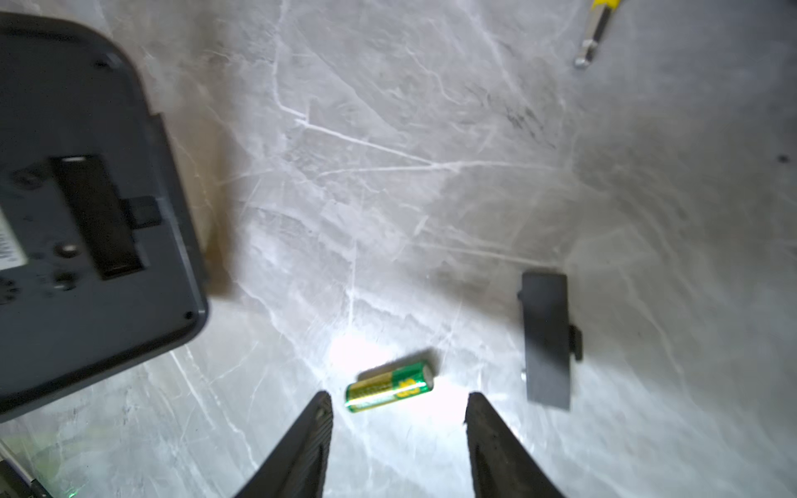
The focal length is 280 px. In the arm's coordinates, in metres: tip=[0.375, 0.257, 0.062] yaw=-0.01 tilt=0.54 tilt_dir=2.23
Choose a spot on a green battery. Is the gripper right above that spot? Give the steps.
Green battery: pixel (411, 381)
Where the gripper would land: (433, 349)
Gap right in the picture ≈ -0.009 m
Gap up in the picture ≈ -0.013 m
Picture right, in the arm's axes = (cos(yaw), sin(yaw)) = (cos(-0.01), sin(-0.01)) = (1.000, -0.010)
Picture up, in the arm's axes = (-sin(yaw), cos(yaw)) = (0.010, 1.000)
Move = gap right × picture right + gap up × picture up = -0.009 × (1.000, -0.010) + (-0.013) × (0.010, 1.000) = (-0.009, -0.013) m
New position = tip + move = (0.375, 0.257) + (-0.009, -0.013) = (0.366, 0.244) m
Length of the move = √((-0.009)² + (-0.013)²) = 0.016 m
Lined up (within 0.02 m)? 0.016 < 0.02, so yes
